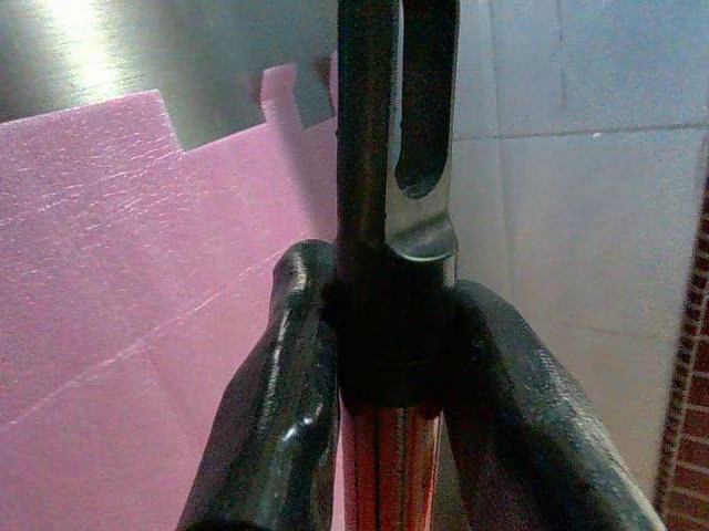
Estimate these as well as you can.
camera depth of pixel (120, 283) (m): 0.23
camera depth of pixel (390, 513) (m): 0.10
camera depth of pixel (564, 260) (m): 0.49
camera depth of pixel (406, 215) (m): 0.07
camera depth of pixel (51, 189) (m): 0.20
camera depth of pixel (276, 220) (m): 0.31
